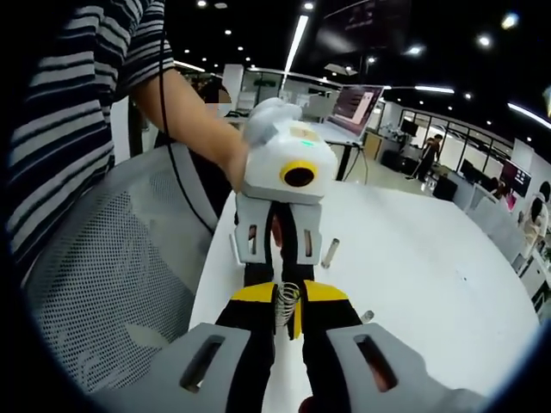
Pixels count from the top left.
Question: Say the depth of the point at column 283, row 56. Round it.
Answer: 390 cm

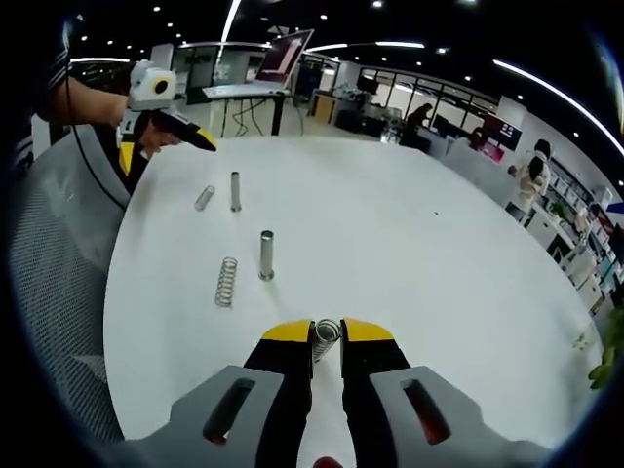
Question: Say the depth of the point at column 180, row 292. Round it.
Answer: 16 cm

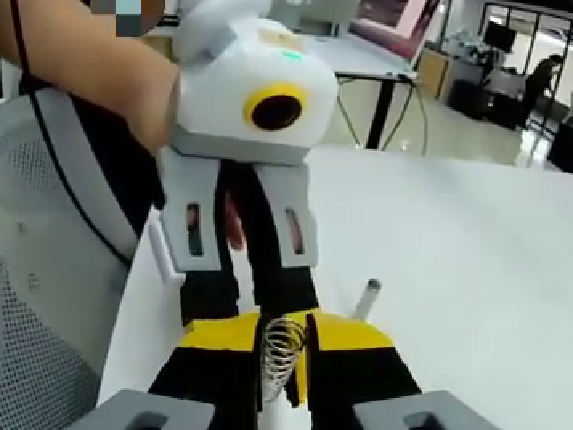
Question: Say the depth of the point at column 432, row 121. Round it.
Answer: 356 cm

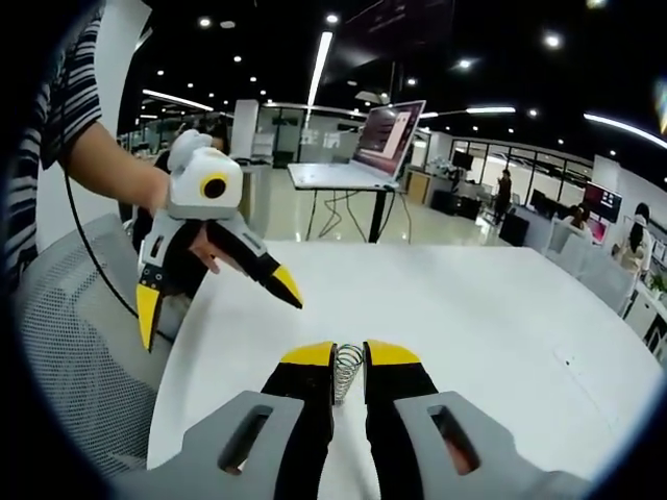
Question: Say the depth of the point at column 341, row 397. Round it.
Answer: 18 cm

